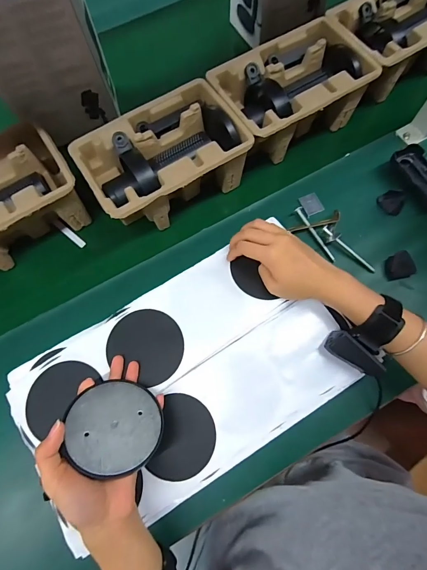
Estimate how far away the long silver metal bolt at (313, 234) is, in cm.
49.9
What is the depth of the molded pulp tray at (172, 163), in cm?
49.4
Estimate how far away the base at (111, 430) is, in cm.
33.8
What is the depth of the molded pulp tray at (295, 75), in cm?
51.5
